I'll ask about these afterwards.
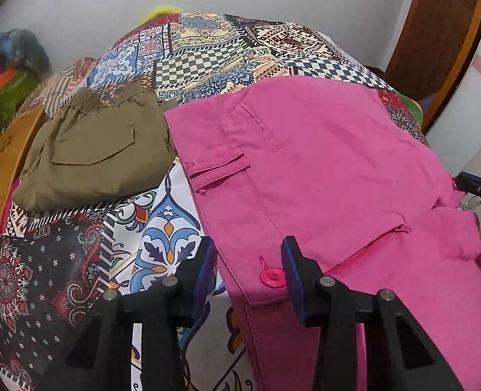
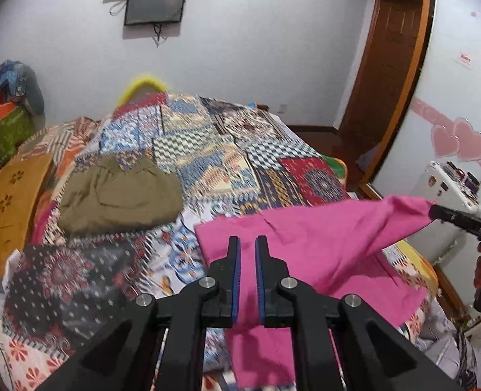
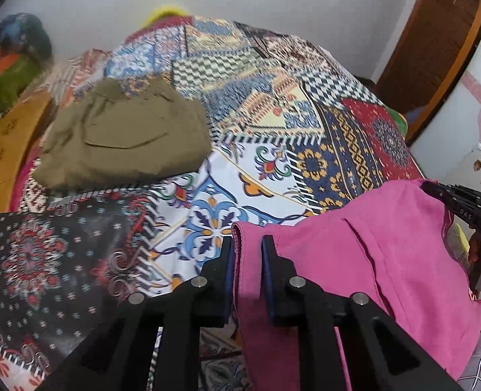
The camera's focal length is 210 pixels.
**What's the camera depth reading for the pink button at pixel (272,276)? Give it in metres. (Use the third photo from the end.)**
I'd say 0.102 meters.

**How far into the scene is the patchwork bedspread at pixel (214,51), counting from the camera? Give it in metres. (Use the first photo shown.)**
Somewhere near 0.365 meters.

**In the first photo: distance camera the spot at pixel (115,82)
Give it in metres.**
Looks like 0.328 meters.

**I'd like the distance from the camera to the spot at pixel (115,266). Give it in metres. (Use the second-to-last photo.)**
It's 0.243 meters away.

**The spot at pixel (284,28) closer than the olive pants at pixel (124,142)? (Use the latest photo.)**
No

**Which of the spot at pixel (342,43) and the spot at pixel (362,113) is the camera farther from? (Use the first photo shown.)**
I think the spot at pixel (342,43).

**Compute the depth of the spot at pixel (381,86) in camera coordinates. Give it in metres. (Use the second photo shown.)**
Close to 1.479 meters.

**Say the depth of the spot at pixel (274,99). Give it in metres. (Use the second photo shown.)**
1.748 meters or so.

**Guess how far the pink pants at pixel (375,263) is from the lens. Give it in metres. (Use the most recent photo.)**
It's about 0.107 meters away.

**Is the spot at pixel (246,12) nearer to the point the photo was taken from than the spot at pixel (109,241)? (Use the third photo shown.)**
No

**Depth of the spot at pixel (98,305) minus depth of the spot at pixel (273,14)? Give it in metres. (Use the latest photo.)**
Depth difference is -0.908 meters.

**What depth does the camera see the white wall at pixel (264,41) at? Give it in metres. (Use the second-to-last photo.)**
Estimated at 1.311 meters.

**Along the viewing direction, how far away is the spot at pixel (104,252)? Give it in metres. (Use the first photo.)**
It's roughly 0.143 meters from the lens.

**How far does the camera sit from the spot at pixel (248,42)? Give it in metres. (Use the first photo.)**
The depth is 0.338 meters.

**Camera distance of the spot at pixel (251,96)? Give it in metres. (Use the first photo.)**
The spot at pixel (251,96) sits about 0.184 meters away.

